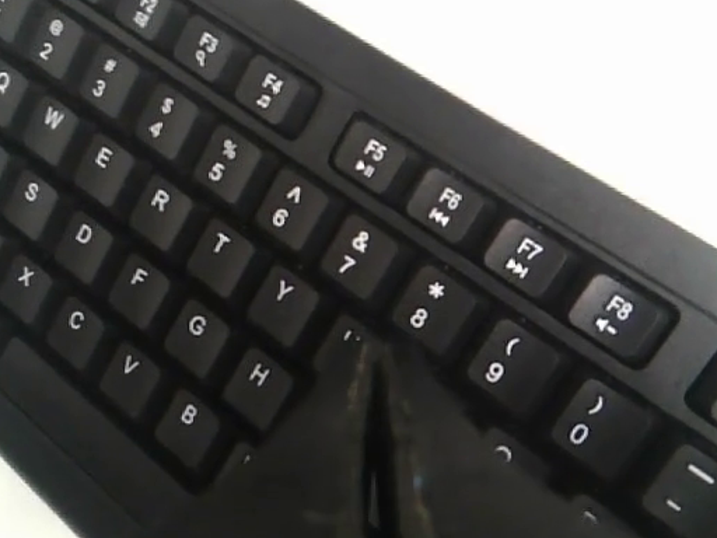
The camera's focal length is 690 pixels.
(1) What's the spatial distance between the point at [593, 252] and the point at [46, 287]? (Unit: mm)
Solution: Approximately 132mm
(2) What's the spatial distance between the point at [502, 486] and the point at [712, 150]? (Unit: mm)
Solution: Approximately 104mm
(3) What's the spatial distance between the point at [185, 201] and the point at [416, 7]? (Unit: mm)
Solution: Approximately 72mm
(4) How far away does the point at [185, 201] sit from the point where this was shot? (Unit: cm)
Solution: Approximately 16.2cm
